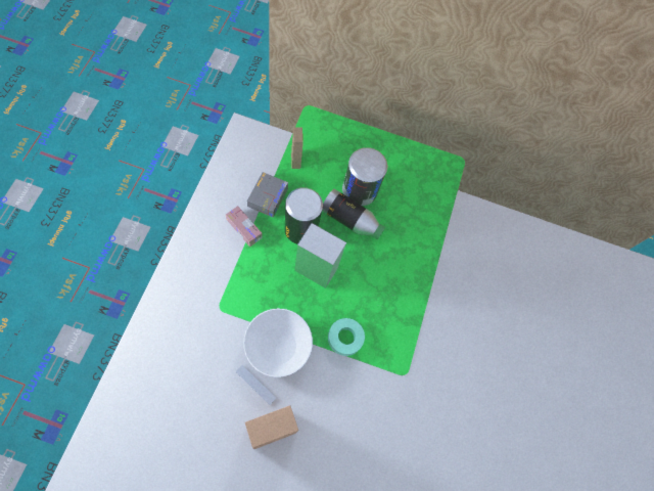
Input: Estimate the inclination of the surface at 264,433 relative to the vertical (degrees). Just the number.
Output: 90
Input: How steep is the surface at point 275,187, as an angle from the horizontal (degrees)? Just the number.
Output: 0
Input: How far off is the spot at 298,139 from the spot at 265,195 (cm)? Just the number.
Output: 13
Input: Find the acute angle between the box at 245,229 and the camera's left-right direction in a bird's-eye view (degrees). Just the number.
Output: 49
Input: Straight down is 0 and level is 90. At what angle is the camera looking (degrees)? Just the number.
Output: 22
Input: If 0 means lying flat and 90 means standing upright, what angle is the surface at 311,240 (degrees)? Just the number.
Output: 0
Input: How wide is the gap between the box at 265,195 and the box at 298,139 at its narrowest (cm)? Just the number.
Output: 5
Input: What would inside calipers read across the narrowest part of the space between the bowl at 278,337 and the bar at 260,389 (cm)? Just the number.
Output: 2
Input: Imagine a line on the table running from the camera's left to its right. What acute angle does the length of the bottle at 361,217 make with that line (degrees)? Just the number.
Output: 33
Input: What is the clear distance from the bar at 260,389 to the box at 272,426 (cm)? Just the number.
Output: 2
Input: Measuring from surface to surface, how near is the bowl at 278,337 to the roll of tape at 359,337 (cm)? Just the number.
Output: 4
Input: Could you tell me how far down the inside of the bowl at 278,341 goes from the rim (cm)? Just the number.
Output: 3
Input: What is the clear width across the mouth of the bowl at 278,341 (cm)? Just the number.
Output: 12
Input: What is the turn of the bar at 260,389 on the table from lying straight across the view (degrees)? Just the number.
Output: 42
